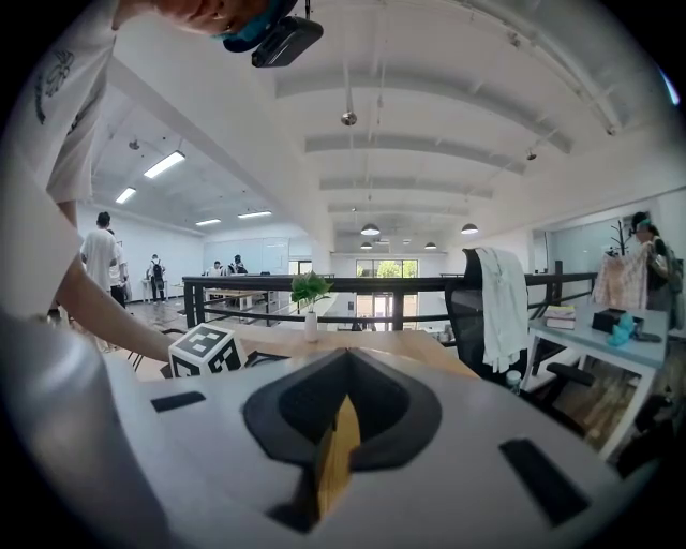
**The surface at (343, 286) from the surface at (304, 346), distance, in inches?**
14.6 inches

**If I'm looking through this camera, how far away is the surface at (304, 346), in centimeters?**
60.2 centimeters

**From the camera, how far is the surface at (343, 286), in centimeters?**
86.1 centimeters

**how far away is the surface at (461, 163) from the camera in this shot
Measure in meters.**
2.875 meters

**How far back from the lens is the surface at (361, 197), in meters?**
4.762 meters

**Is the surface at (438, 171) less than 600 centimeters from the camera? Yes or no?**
yes

